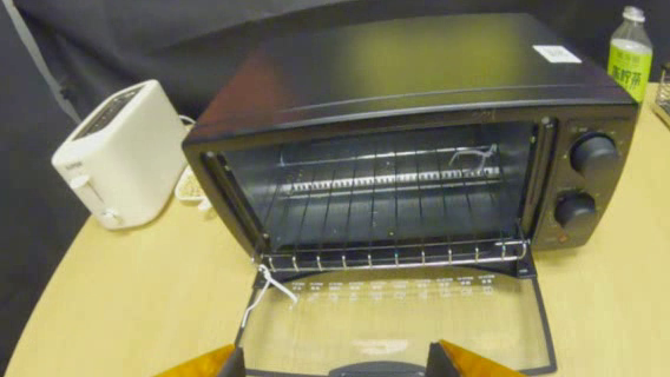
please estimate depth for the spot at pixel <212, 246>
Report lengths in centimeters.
Around 45.9 centimeters
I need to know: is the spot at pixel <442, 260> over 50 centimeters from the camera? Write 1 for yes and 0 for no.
0
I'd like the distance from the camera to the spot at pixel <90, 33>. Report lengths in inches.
Around 24.7 inches
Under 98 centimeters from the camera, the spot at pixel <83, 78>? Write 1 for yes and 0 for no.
1
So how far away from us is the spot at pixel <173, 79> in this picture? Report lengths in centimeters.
Around 71.4 centimeters
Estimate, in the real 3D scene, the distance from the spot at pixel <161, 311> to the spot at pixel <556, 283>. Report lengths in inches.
Around 16.7 inches
